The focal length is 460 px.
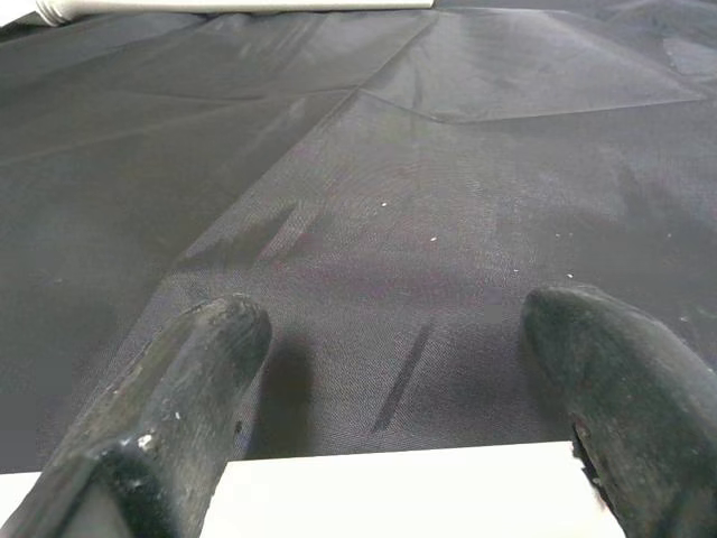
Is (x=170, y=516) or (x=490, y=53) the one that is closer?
(x=170, y=516)

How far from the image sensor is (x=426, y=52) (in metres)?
0.259

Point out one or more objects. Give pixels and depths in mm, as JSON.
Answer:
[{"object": "leg", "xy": [336, 489], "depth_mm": 102}]

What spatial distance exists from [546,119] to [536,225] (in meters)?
0.074

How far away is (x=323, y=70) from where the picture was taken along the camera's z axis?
251mm

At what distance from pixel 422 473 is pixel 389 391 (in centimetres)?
2.4

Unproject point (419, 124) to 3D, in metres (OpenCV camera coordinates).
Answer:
(0.028, -0.064, 0.210)

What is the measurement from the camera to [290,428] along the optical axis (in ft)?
0.377

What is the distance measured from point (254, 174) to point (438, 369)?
11.3 cm

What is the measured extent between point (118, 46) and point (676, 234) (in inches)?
12.64

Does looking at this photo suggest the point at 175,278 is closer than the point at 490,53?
Yes

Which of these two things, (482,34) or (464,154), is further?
(482,34)

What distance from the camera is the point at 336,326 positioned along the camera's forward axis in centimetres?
13.5

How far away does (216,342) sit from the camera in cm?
7.7

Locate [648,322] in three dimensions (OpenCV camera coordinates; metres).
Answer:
(0.047, 0.010, 0.073)

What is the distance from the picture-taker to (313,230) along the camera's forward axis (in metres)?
0.165

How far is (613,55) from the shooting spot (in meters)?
0.249

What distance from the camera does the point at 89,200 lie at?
0.182 metres
